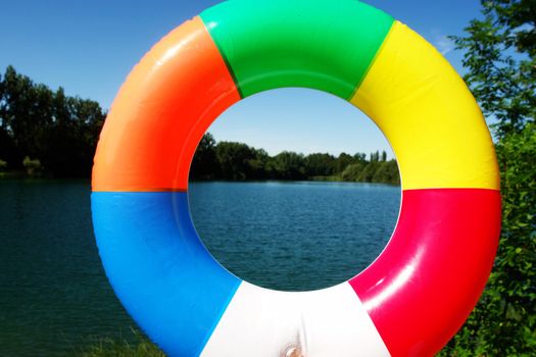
> What's the depth to the orange segment of ring seen at [162, 113] in meters? Return JSON.
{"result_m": 0.733}
> camera to the yellow segment of ring seen at [428, 115] distance pls
Use meters. Return JSON.
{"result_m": 0.733}
> The yellow segment of ring seen at [428, 115] — how wide is it in reality in meters? Return JSON.
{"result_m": 0.119}
> How broad is the orange segment of ring seen at [162, 113] in meters? Return JSON.
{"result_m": 0.119}
> What is the real-world size of the orange segment of ring seen at [162, 113] at its longest in meters? Return JSON.
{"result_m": 0.231}
